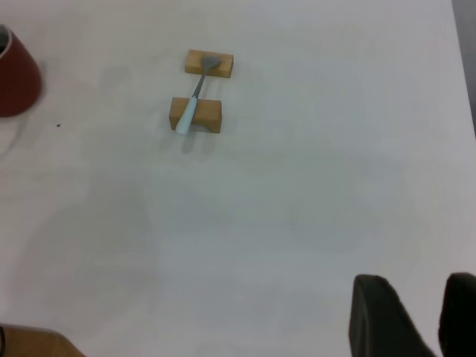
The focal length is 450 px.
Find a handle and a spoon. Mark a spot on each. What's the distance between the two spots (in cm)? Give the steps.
Handle: pixel (182, 128), depth ~ 51.5 cm
Spoon: pixel (210, 62), depth ~ 57.7 cm
Gap in the image plane ~ 9.5 cm
Depth gap = 57.7 - 51.5 = 6.2 cm
Distance = sqrt(gap in the image plane**2 + depth gap**2) = sqrt(9.5**2 + 6.2**2) = 11.3 cm
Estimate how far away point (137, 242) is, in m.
0.479
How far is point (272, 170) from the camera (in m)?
0.525
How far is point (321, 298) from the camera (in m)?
0.458
